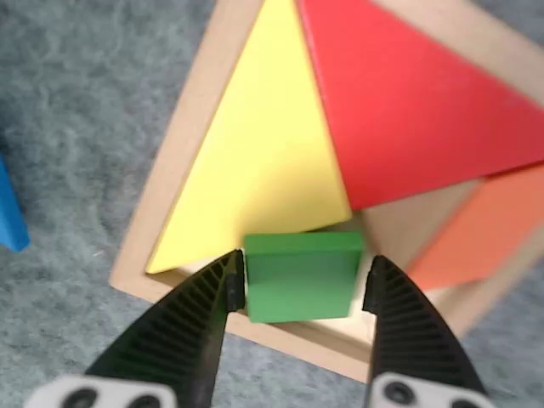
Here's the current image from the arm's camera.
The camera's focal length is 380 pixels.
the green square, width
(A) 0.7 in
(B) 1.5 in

(B)

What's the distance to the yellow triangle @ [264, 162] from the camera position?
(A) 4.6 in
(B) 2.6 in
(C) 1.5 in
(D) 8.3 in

(A)

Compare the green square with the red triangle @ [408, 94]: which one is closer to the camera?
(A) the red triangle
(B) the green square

(A)

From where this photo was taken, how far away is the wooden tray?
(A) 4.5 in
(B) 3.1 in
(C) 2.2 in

(A)

